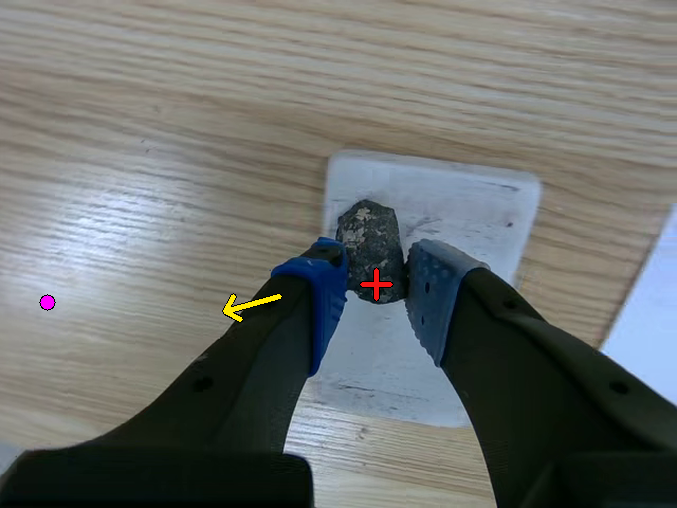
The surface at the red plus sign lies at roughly 140 mm from the camera.
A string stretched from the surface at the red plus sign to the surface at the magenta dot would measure 145 mm.
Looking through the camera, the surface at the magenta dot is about 178 mm away.
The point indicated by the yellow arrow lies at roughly 166 mm from the camera.
